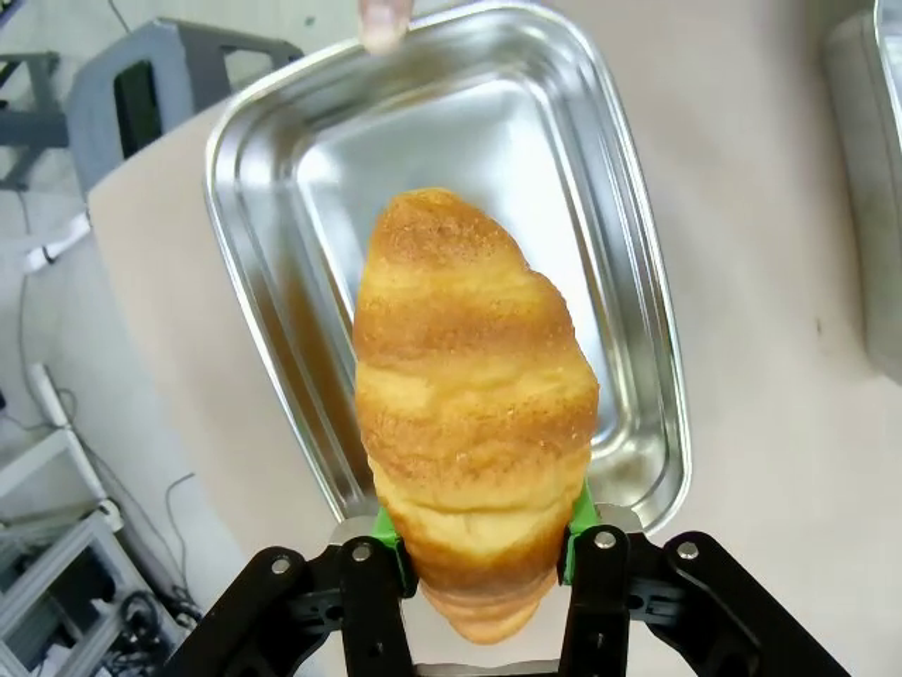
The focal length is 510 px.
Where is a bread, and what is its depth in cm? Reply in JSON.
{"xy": [477, 387], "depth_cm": 10.3}
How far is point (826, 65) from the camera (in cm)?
15.5
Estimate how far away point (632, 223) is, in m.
0.147
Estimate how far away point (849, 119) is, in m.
0.152
